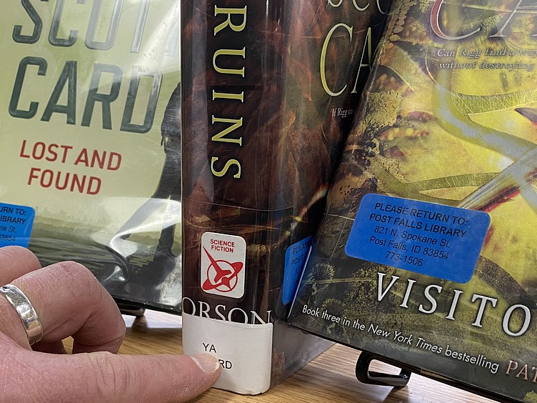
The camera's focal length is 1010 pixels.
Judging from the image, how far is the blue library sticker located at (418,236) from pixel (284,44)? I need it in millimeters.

Approximately 96mm.

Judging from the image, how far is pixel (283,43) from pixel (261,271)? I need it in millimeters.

Approximately 94mm.

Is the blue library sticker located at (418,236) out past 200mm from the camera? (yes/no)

Yes

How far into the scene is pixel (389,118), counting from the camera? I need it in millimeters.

435mm.

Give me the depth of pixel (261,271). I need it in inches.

16.8in or so.

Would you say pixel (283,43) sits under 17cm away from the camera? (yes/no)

No

